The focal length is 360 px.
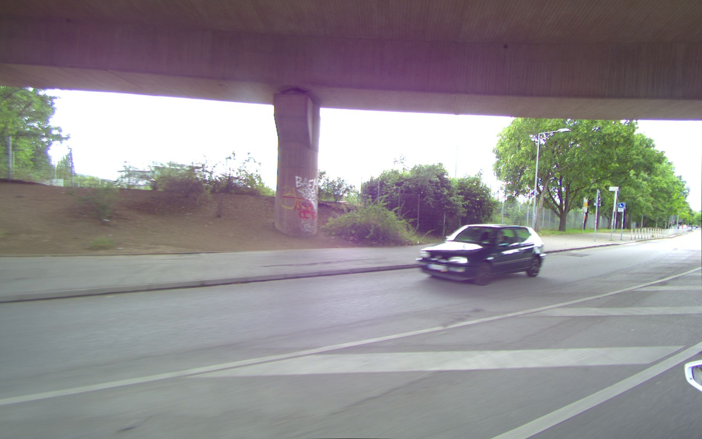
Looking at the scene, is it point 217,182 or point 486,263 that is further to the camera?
point 217,182

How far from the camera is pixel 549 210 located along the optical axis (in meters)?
39.1

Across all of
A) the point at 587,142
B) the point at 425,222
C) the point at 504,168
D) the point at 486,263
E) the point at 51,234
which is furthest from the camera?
the point at 504,168

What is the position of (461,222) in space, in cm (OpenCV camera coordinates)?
(742, 5, 2475)

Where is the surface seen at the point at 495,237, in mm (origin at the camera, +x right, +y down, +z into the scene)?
(4345, 446, 10989)

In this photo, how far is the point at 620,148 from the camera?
32.3m

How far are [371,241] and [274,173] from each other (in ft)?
17.7

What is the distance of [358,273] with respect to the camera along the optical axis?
9.72m

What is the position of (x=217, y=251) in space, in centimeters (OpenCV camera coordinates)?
(-450, 92, 1191)

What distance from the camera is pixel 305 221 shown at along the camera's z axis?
653 inches

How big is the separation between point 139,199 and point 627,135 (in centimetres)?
3310

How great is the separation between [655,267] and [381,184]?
1532 cm

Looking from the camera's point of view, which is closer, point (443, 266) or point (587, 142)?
point (443, 266)

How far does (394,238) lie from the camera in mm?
17503

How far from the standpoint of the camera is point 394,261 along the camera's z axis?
11420 mm

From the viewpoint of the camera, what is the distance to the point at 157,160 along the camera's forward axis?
19337 millimetres

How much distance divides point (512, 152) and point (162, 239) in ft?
92.4

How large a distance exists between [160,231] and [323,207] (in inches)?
356

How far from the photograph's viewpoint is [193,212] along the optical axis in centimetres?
1613

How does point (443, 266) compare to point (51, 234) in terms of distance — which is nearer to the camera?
point (443, 266)

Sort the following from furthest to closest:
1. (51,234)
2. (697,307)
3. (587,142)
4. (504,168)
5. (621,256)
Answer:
(504,168)
(587,142)
(621,256)
(51,234)
(697,307)

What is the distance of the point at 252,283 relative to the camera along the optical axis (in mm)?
8011

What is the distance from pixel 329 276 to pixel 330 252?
371 centimetres
